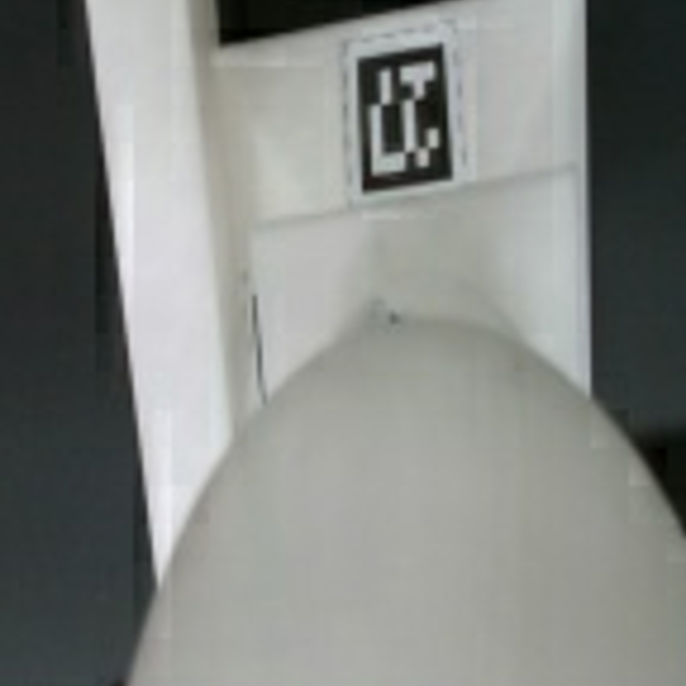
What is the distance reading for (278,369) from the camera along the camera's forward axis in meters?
0.132

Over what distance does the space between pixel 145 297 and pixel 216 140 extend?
0.026 meters

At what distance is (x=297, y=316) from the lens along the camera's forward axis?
130mm

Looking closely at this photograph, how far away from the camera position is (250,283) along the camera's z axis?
0.596ft

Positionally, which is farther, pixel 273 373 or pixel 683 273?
pixel 683 273

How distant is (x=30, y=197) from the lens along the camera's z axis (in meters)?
0.193

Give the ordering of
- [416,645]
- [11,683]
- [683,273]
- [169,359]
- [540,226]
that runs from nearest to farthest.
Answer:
[416,645] < [540,226] < [169,359] < [683,273] < [11,683]

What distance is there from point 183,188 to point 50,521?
0.080 m

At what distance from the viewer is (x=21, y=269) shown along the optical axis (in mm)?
196

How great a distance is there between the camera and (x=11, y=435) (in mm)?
204

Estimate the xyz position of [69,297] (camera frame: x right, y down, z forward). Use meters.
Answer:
(-0.070, -0.007, 0.197)

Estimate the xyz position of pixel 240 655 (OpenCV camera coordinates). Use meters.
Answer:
(-0.009, 0.015, 0.063)

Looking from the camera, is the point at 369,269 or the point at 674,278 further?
the point at 674,278

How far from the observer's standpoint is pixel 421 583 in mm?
62

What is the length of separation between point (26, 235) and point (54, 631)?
6.3cm

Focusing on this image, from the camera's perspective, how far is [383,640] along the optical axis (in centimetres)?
6.1

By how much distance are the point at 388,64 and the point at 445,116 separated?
0.015m

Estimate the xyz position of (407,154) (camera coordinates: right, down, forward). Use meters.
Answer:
(0.014, -0.024, 0.168)

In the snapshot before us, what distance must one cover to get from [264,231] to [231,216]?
0.158 feet

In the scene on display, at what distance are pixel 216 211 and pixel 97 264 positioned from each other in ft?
0.150

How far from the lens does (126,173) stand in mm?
160

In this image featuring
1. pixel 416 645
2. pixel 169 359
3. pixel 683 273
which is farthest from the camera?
pixel 683 273

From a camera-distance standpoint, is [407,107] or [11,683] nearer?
[407,107]
